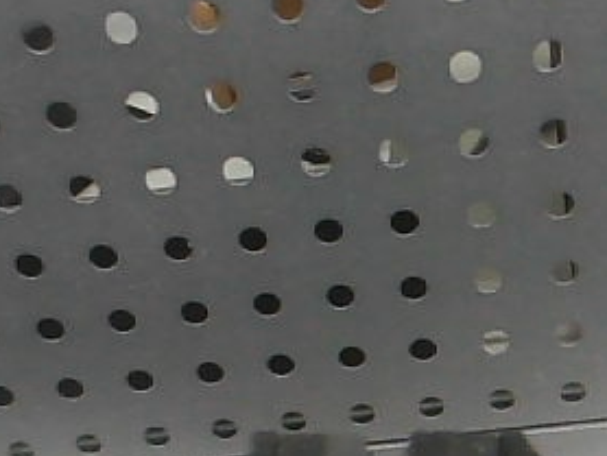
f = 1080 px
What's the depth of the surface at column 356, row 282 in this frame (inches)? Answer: Approximately 8.9 in.
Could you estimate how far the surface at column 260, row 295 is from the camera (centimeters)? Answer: Depth: 23.4 cm.
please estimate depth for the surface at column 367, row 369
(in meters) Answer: That's 0.237 m.
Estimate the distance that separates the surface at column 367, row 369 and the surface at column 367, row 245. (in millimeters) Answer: About 31 mm.
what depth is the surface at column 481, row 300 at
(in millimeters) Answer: Approximately 226 mm.
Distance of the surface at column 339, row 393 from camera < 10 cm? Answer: No
